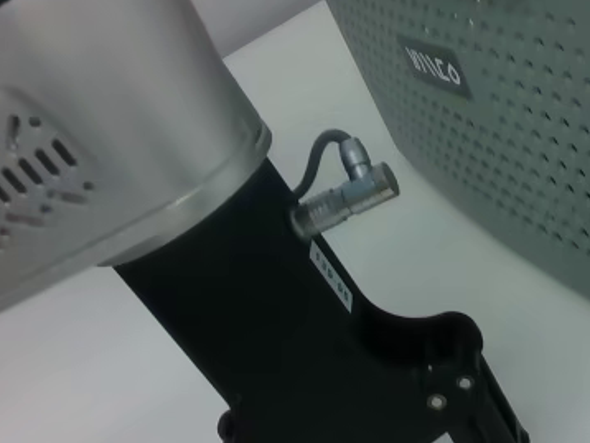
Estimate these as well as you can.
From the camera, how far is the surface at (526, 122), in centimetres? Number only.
34.9
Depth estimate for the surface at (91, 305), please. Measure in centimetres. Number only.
60.0
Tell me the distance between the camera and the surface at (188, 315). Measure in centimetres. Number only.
24.5
